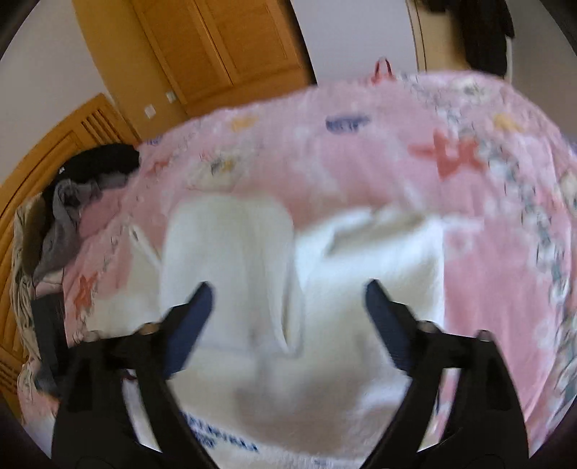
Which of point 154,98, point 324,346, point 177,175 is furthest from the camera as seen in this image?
point 154,98

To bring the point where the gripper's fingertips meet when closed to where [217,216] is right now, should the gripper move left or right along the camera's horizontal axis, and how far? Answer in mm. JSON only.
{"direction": "left", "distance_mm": 82}

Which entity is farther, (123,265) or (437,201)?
(123,265)

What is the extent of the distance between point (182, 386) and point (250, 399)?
0.095 m

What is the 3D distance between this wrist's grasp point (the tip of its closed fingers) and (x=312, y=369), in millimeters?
119

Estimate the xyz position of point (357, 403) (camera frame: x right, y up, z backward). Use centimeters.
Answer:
(6.1, -16.2, -14.7)

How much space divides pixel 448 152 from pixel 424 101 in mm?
278

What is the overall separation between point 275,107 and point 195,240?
0.664 metres

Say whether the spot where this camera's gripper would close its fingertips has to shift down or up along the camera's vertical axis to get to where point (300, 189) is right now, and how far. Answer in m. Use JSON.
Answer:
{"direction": "up", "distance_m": 0.095}

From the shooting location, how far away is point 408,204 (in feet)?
0.913

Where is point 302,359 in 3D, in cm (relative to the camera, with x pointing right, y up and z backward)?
(1.3, -13.4, -19.3)

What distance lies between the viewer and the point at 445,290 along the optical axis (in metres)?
0.185

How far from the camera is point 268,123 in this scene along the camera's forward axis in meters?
0.625

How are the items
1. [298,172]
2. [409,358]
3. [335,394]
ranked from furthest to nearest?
[298,172]
[335,394]
[409,358]

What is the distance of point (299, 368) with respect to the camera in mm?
187

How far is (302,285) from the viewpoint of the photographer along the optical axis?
0.245 m

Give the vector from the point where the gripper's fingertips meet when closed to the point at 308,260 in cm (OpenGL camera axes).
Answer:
(2.1, -0.5, -12.9)

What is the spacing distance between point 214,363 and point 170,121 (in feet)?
5.751

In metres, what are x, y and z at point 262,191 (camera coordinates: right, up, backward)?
(-0.049, 0.060, -0.397)

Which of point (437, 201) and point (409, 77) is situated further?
point (409, 77)

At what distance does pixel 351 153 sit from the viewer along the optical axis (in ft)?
1.313

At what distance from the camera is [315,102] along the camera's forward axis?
25.60 inches

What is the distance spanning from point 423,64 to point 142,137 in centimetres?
205.1

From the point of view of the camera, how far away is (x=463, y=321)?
15.5cm

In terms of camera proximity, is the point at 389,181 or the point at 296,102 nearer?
the point at 389,181

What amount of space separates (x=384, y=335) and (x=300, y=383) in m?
0.144

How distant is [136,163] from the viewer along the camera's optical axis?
2.749ft
